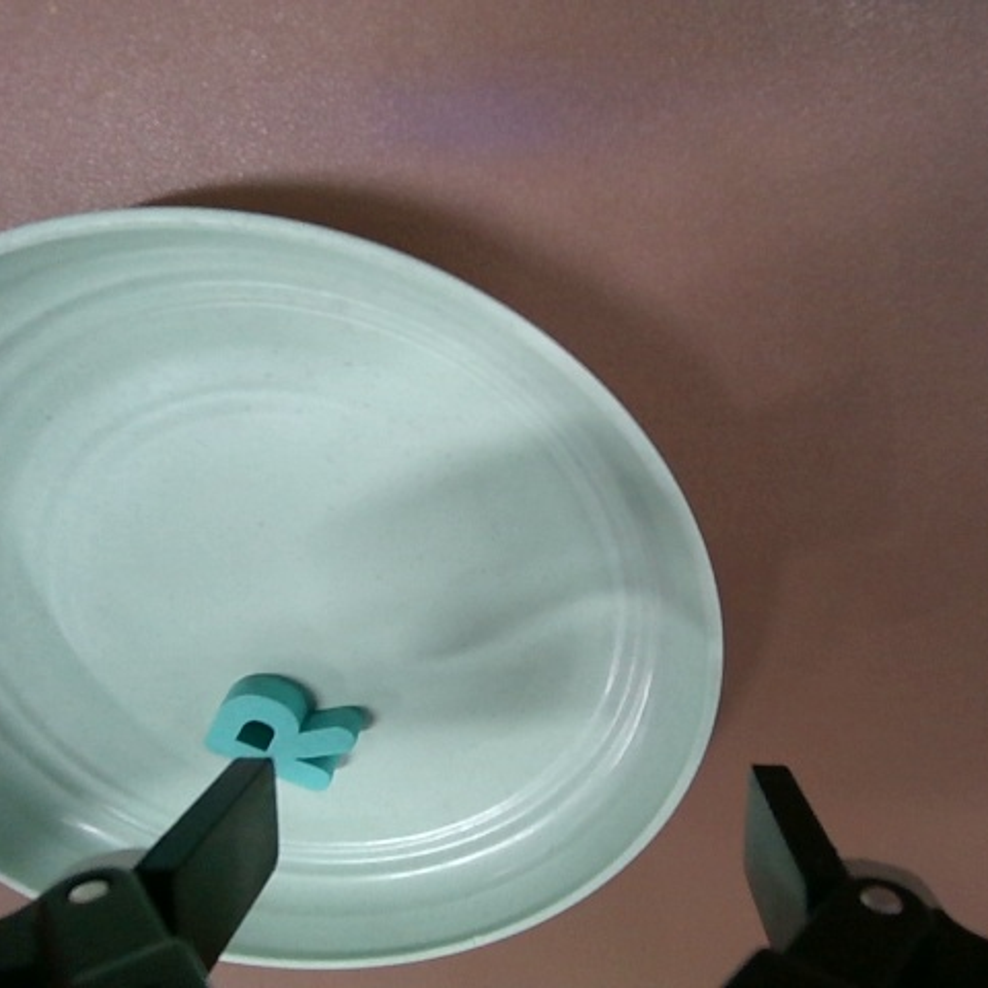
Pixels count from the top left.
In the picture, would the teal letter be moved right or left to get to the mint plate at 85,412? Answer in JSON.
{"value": "left"}
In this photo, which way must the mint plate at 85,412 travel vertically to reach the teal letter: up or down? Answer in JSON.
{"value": "down"}
